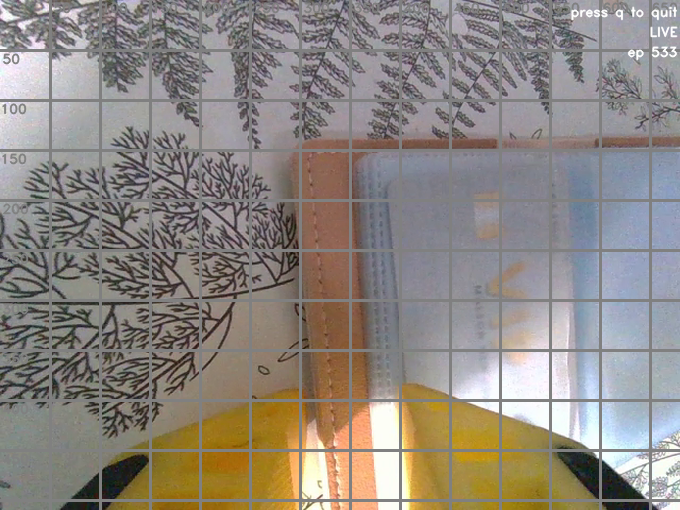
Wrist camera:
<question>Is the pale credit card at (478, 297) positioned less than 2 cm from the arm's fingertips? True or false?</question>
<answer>false</answer>
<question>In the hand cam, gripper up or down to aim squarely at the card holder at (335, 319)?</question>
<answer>up</answer>
